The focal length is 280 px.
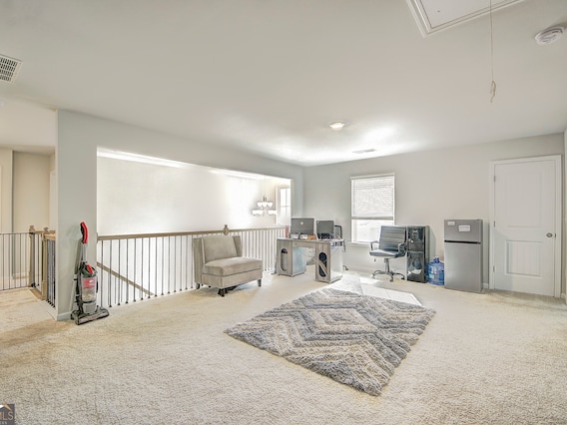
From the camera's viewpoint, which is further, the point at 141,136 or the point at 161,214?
the point at 161,214

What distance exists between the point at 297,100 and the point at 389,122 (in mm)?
1469

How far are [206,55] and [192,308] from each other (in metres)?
3.05

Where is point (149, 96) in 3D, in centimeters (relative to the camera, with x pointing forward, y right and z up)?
(294, -145, 125)

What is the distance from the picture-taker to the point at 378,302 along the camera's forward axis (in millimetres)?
4011

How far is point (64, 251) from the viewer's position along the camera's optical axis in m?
3.28

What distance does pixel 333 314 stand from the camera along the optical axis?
3544 millimetres

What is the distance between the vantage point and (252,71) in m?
2.45

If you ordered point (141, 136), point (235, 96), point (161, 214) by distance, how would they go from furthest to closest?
point (161, 214), point (141, 136), point (235, 96)

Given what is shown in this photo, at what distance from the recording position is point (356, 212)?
654 cm

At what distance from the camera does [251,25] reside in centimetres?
186

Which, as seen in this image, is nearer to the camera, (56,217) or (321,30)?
(321,30)

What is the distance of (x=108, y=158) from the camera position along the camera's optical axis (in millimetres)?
5553

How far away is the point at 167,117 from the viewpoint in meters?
3.56

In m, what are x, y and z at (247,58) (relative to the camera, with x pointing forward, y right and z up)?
(2.25, -0.30, 1.25)

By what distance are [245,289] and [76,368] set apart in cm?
271

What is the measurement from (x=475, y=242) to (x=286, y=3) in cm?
481

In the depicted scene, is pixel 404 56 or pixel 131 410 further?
pixel 404 56

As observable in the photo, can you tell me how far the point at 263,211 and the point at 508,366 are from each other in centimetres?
651

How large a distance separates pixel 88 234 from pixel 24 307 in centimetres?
152

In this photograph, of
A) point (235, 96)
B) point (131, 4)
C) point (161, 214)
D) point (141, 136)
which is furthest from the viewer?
point (161, 214)

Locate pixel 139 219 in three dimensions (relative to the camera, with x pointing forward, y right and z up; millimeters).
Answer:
(6038, -3204, -166)

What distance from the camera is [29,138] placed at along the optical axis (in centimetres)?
451
